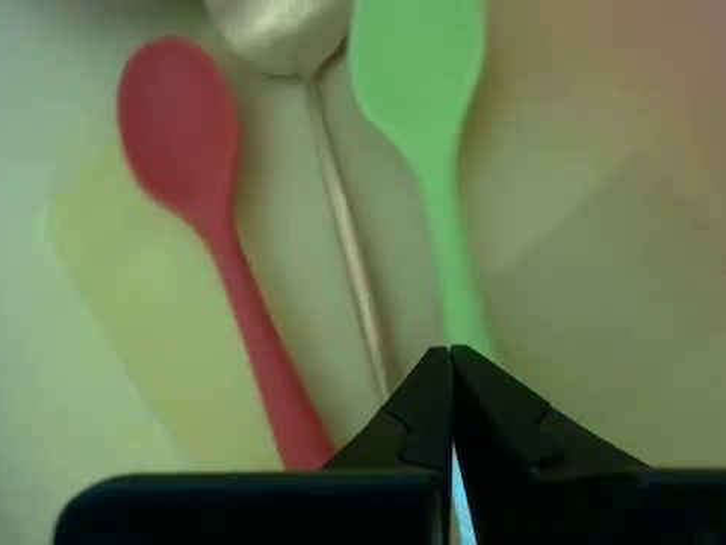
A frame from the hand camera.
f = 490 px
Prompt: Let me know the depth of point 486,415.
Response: 2.9 in

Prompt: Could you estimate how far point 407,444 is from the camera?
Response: 2.5 in

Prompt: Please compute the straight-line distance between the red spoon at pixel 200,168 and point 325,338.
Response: 2.6 in

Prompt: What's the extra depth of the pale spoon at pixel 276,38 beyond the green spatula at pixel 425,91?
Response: 0.8 in

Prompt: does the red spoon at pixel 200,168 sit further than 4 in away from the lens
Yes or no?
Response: Yes

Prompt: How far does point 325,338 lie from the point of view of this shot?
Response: 6.0 in

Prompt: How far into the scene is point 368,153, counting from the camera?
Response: 6.0 in

